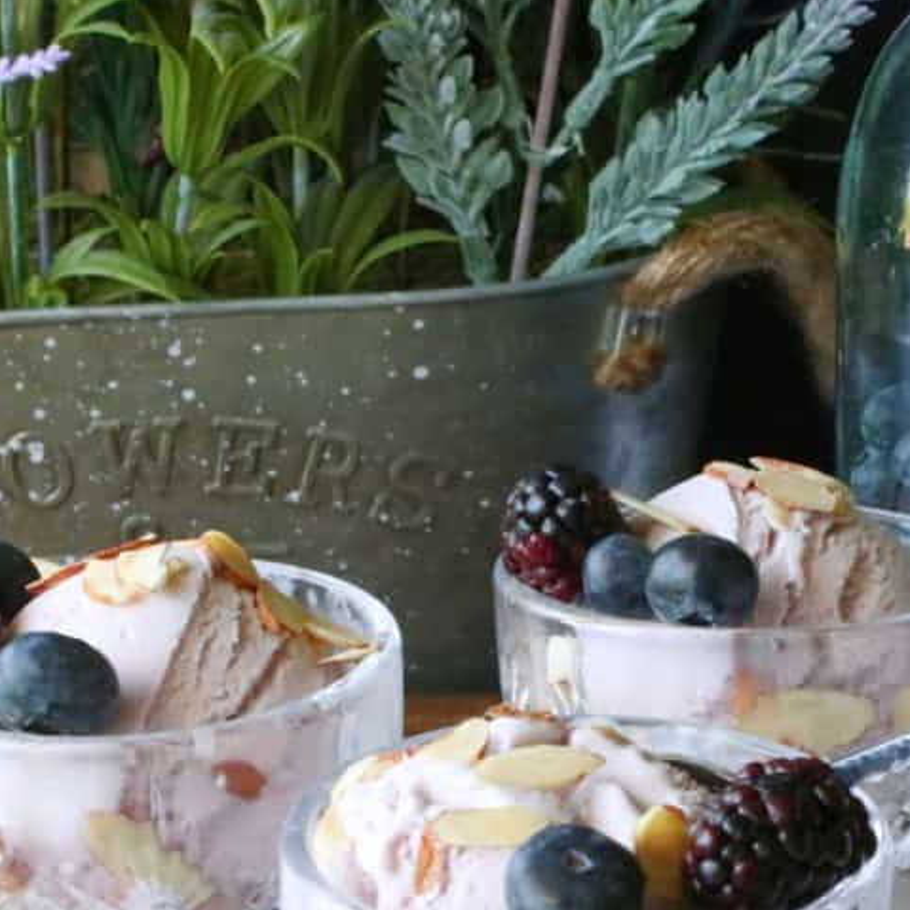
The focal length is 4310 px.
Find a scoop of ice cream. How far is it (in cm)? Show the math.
Position in the image: (491, 812)
Opposite edges: (312, 842), (700, 793)
Span in the image = √((700 - 312)² + (842 - 793)²) = 391 px
Actual span ≈ 6.0 cm
Depth = focal length × actual span / span in the image = 4310 × 6.0 / 391 = 66.1 cm
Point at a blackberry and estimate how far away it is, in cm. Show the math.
Position in the image: (776, 840)
Opposite edges: (688, 888), (853, 795)
Span in the image = √((853 - 688)² + (888 - 795)²) = 189 px
Actual span ≈ 2.8 cm
Depth = focal length × actual span / span in the image = 4310 × 2.8 / 189 = 63.9 cm
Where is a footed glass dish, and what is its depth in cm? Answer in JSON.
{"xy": [124, 872], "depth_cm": 72.4}
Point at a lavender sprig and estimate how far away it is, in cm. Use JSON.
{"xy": [728, 116], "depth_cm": 95.1}
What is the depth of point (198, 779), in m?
0.722
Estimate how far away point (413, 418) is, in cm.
96.9
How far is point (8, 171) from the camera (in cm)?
93.8
